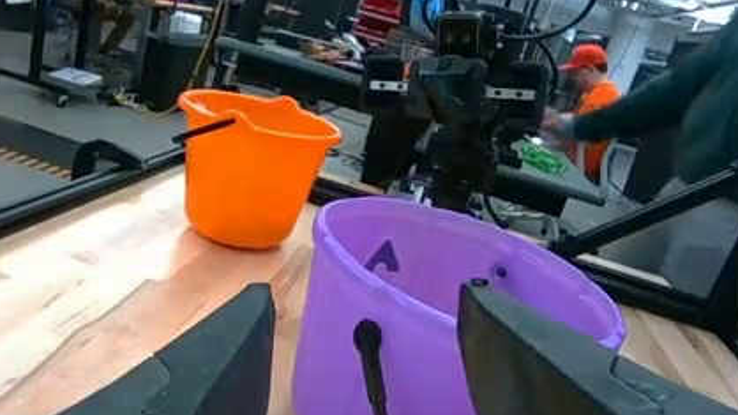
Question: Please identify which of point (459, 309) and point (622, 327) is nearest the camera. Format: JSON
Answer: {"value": "point (459, 309)"}

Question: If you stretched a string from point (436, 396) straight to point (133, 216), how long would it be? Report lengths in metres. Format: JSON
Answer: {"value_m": 0.420}

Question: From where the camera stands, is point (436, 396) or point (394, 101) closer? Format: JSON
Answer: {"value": "point (436, 396)"}

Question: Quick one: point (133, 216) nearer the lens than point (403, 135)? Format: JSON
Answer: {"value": true}

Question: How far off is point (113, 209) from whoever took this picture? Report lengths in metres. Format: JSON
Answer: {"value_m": 0.572}

